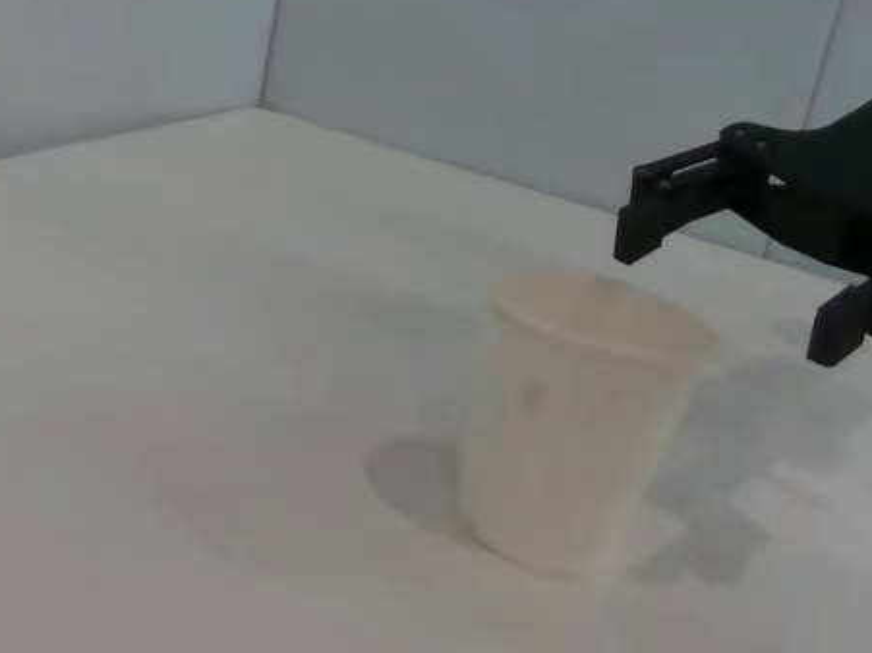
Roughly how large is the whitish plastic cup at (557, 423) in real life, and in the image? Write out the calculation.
Real size ≈ 9.9 cm
Edges: (497, 550), (623, 285)
Size in the image = √((623 - 497)² + (550 - 285)²) = 293 px
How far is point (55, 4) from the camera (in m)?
0.69
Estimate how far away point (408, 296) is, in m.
0.60
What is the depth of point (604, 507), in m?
0.36
